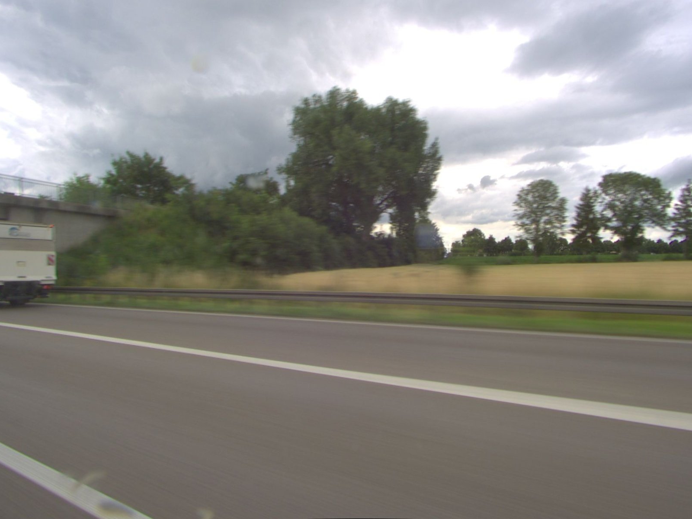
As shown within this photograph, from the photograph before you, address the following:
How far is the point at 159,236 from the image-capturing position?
110ft

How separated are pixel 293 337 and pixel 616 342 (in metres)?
6.62

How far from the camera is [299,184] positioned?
58.7 m

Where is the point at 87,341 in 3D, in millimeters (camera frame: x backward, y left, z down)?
(-9082, 5440, 1658)

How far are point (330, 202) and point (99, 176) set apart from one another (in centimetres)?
3051

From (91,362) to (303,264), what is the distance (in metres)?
32.8

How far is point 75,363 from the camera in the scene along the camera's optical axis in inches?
272

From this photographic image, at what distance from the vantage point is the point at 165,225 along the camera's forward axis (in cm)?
3531

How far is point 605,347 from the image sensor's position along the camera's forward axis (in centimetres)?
780

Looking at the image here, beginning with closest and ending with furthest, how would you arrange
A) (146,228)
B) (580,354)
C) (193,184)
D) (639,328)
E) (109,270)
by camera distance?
(580,354), (639,328), (109,270), (146,228), (193,184)

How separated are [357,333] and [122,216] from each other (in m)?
32.4

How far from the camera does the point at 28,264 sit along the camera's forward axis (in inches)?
696

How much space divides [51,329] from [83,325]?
825 mm

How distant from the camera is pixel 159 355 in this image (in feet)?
24.5

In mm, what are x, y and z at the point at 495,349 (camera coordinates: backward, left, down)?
(-7798, -2792, 1606)

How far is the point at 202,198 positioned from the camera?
40288 millimetres

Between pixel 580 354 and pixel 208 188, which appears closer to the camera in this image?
pixel 580 354

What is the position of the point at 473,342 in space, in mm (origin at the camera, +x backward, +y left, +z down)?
(-8568, -2603, 1624)

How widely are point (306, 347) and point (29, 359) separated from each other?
4.60 m

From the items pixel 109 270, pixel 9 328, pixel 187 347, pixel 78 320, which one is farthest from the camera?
pixel 109 270

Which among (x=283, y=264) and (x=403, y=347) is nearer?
(x=403, y=347)

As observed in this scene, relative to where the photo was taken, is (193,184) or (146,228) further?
(193,184)

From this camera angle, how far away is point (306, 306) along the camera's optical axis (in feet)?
49.0
